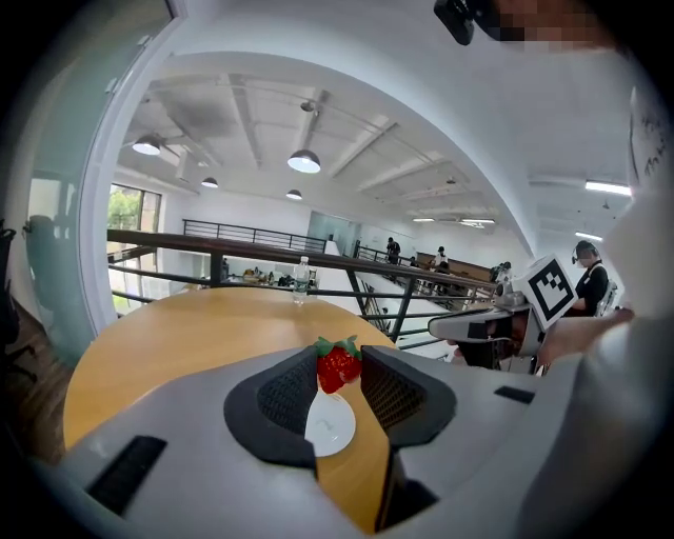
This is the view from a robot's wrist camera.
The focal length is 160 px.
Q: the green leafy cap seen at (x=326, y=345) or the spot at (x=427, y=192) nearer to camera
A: The green leafy cap seen at (x=326, y=345).
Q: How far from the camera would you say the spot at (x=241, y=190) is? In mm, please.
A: Approximately 4822 mm.
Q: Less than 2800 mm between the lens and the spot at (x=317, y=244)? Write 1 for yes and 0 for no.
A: 0
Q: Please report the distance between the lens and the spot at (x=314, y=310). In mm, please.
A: Approximately 723 mm.
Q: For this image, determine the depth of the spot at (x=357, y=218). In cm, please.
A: Approximately 649.8 cm.
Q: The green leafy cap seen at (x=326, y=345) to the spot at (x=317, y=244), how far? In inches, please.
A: Approximately 250.2 in.
